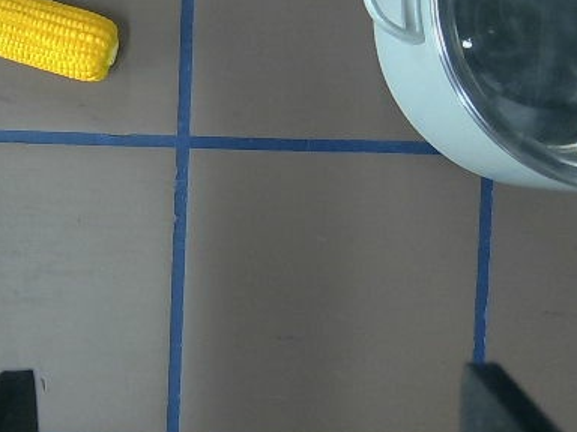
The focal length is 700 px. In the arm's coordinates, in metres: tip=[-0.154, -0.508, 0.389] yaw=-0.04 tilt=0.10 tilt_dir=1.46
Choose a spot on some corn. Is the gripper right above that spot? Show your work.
Corn: pixel (53, 36)
Where the gripper would land: (202, 202)
Error right in the image ≈ -0.105 m
Error up in the image ≈ 0.123 m
Image right, in the arm's axes = (cos(yaw), sin(yaw)) = (cos(-0.04), sin(-0.04)) = (0.999, -0.040)
Image up, in the arm's axes = (-sin(yaw), cos(yaw)) = (0.040, 0.999)
Move = error right × image right + error up × image up = -0.105 × (0.999, -0.040) + 0.123 × (0.040, 0.999) = (-0.100, 0.127) m
New position = tip + move = (-0.154, -0.508) + (-0.100, 0.127) = (-0.254, -0.381) m
Distance to move = √((-0.100)² + 0.127²) = 0.162 m
Lined up (within 0.02 m)? 0.162 ≥ 0.02, so no
